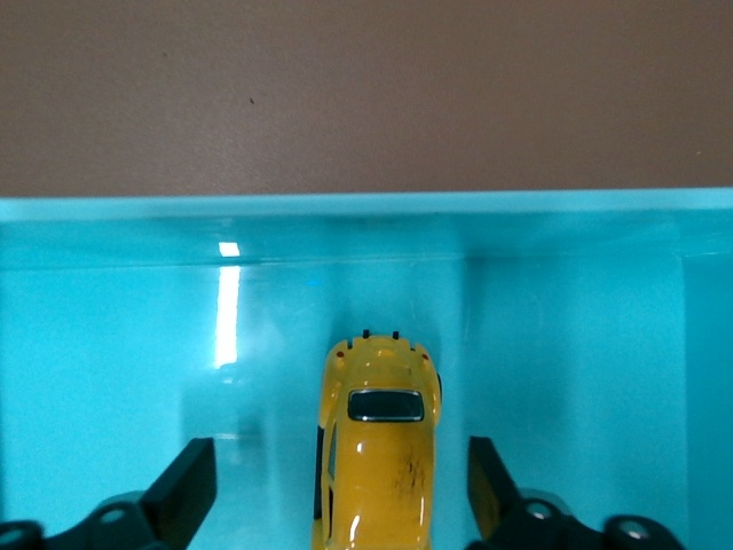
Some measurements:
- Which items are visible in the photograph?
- A yellow toy car, a blue bin and black gripper fingers.
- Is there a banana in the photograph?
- No.
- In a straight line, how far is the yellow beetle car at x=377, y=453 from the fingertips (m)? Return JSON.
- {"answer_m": 0.030}
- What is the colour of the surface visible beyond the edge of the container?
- Brown.
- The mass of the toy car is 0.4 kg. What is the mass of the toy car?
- 0.4 kg.
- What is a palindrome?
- A palindrome is a word or phrase that reads the same forwards and backwards.
